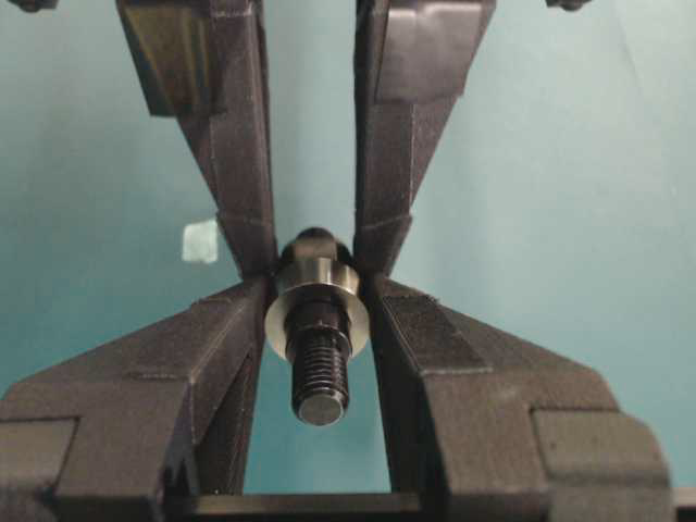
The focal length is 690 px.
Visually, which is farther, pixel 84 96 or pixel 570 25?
pixel 570 25

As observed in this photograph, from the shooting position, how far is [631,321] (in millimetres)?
252

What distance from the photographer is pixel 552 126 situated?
0.29m

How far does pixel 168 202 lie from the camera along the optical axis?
0.25 meters

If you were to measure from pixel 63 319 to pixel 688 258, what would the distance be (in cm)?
23.2

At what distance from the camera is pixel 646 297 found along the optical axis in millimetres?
258

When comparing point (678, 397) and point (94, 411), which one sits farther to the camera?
point (678, 397)

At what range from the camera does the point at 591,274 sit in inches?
10.25

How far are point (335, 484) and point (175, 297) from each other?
0.263ft

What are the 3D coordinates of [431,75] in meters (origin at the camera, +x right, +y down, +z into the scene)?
(0.014, -0.027, 0.104)

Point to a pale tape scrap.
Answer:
[201,240]

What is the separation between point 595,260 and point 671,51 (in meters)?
0.13

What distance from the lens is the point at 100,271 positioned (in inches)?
9.22

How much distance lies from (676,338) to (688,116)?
11.3 cm

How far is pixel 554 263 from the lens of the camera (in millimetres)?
261

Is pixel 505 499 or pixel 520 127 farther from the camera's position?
pixel 520 127

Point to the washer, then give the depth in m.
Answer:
(317, 308), 0.145 m

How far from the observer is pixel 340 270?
0.15 meters

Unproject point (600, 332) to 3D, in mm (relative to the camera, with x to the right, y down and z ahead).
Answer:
(96, 27, 249)
